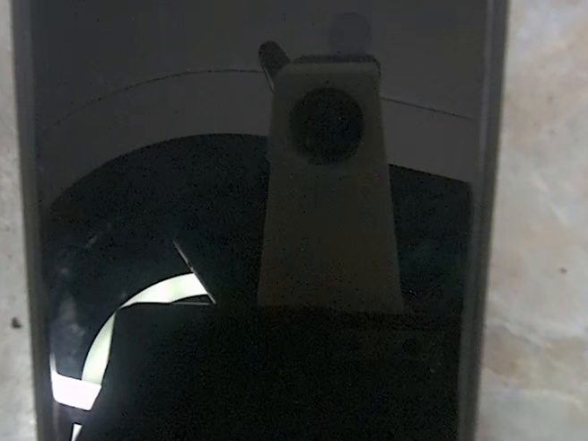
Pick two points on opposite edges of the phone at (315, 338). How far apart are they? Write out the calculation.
Physical size ≈ 8.0 cm
Opposite edges: (31, 336), (479, 340)
Apparent size = √((479 − 31)² + (340 − 336)²) = 448 px
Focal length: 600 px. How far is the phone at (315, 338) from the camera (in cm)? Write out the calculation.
Distance from the camera = focal length × physical size / apparent size = 600 × 8.0 / 448 = 10.7 cm
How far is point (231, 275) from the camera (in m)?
0.105
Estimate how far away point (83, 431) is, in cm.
11.1
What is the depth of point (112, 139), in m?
0.102
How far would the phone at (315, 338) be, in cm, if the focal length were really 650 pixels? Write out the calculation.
Distance from the camera = focal length × physical size / apparent size = 650 × 8.0 / 448 = 11.6 cm
